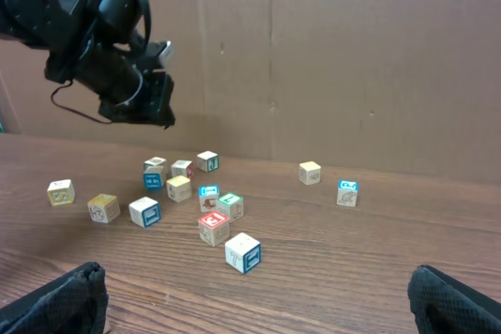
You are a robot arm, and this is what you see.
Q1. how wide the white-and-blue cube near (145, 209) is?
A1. 4.3 cm

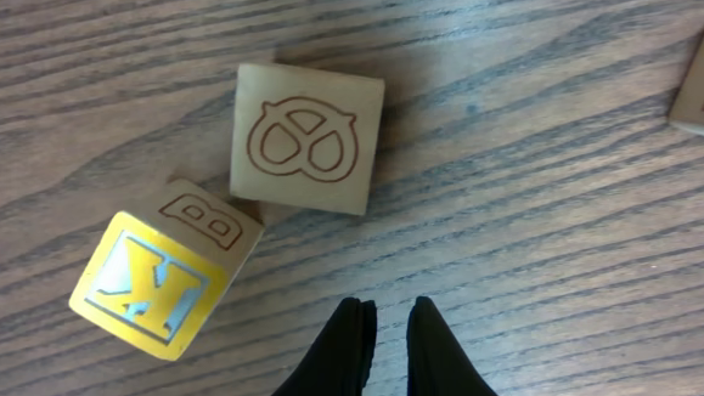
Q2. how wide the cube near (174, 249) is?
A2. 3.0 cm

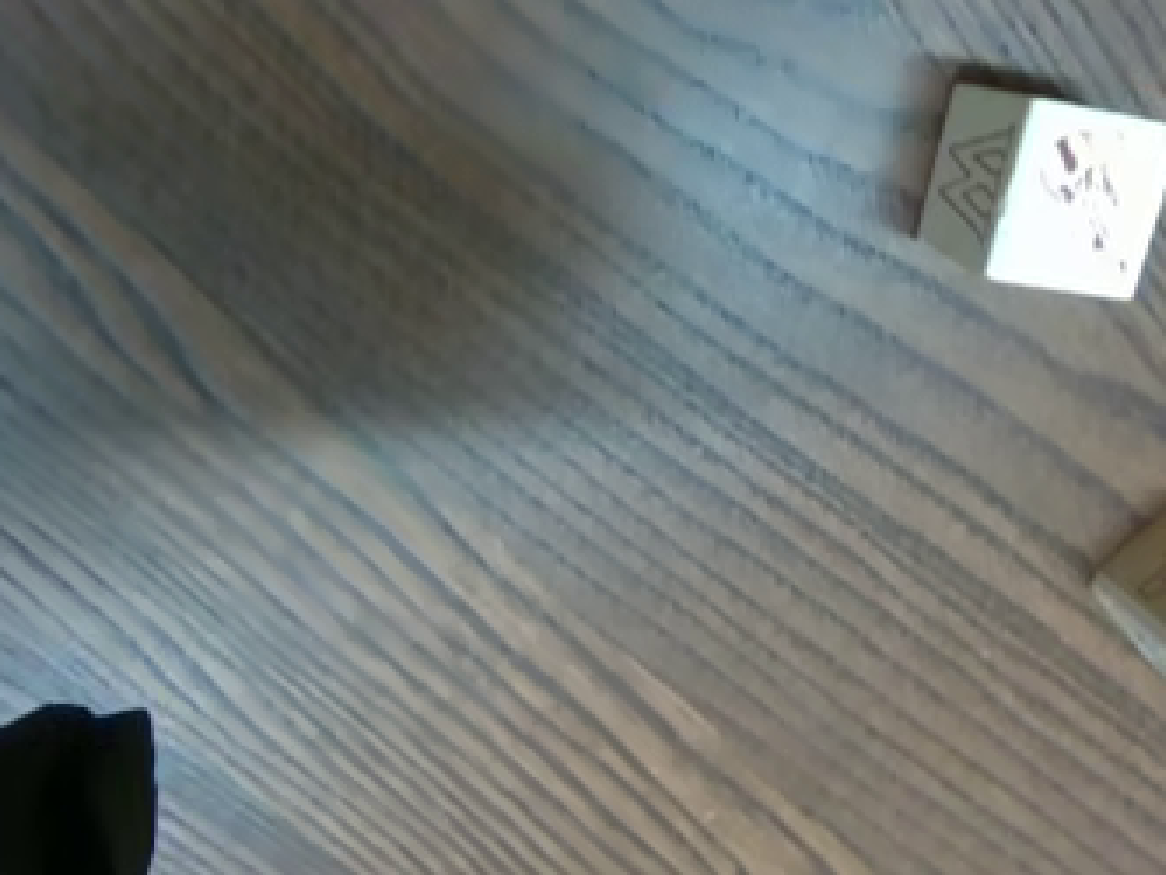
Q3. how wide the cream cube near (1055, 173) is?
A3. 3.9 cm

